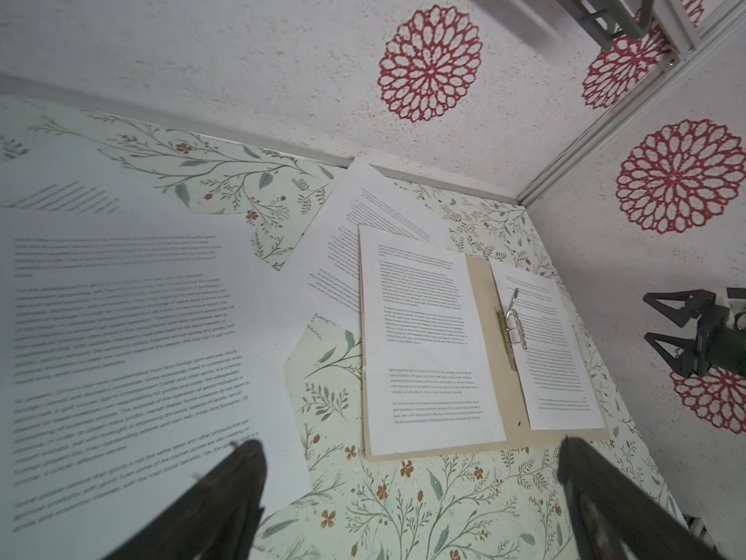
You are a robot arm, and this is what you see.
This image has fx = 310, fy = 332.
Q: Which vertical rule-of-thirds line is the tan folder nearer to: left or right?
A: right
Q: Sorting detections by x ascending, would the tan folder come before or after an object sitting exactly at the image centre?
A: after
